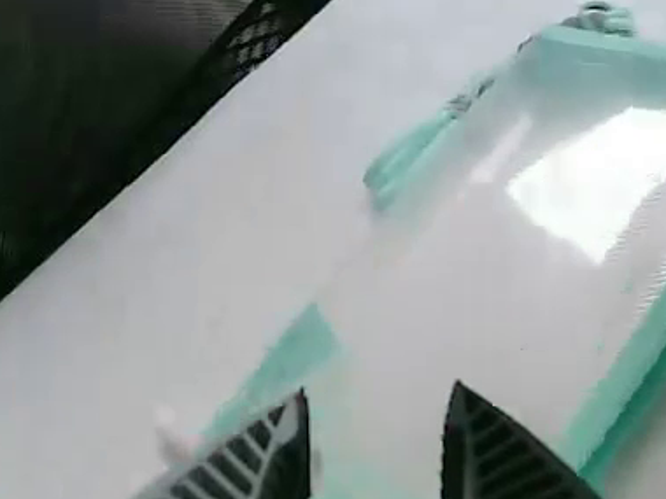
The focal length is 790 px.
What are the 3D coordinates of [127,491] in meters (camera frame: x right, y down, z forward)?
(-0.085, 0.100, 0.329)

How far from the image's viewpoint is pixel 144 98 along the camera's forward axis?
678 mm

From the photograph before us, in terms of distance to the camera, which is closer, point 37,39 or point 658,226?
point 658,226

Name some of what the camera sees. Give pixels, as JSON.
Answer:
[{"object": "dark mesh chair", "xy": [2, 58]}]

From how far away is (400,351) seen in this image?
296mm

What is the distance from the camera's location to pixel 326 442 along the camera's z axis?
0.946ft

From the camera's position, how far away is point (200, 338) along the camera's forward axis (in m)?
0.365

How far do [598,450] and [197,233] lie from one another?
250mm

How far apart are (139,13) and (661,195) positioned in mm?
481

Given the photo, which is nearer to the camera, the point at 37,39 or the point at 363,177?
the point at 363,177

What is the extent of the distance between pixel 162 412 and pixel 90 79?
1.259 feet

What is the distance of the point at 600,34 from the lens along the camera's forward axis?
1.050 ft

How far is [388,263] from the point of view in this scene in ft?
1.080

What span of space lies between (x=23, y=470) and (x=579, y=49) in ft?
1.019

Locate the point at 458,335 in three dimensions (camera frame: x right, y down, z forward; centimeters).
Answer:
(4.6, 3.1, 28.6)

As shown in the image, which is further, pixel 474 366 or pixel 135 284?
pixel 135 284

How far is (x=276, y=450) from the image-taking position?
0.115 m

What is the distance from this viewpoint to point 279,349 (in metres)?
0.316
